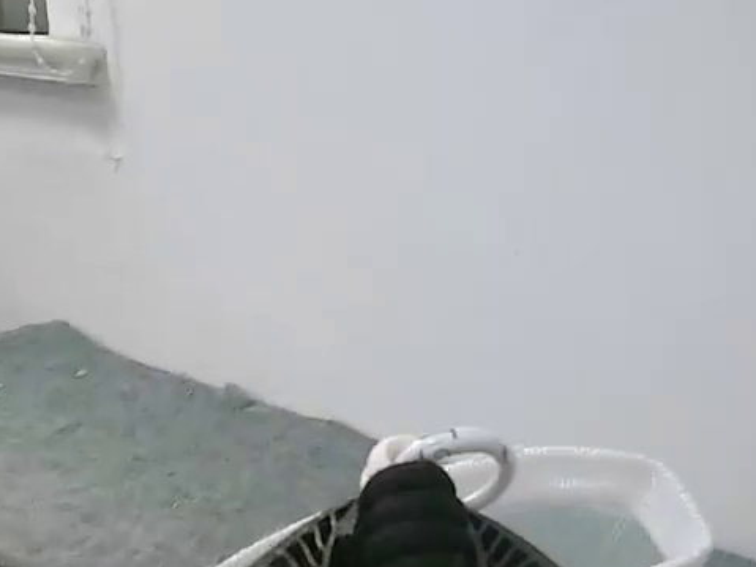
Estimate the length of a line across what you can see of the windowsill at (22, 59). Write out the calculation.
Physical size ≈ 3.9 cm
Opposite edges: (20, 76), (25, 35)
Size in pixels = sqrt((25 - 20)^2 + (76 - 35)^2) = 41 px
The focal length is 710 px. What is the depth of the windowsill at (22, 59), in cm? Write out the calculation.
Depth = focal length * physical size / size in pixels = 710 * 3.9 / 41 = 67.5 cm
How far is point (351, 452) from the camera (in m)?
0.676
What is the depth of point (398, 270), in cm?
62.8
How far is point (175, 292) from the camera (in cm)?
74.8
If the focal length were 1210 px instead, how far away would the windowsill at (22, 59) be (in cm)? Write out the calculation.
Depth = focal length * physical size / size in pixels = 1210 * 3.9 / 41 = 115.1 cm
